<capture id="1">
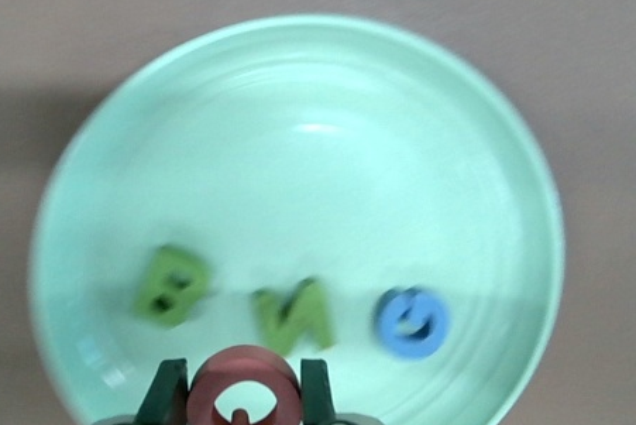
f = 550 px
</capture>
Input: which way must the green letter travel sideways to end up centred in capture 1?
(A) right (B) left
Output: (A)
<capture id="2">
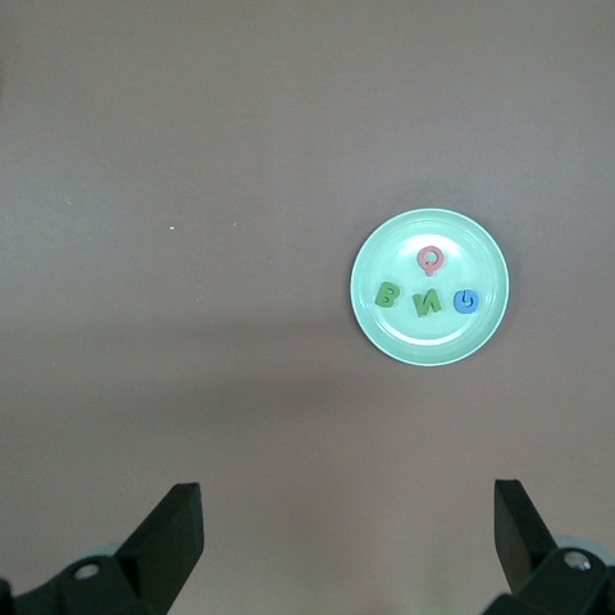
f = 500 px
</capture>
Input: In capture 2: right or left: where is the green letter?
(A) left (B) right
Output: (B)
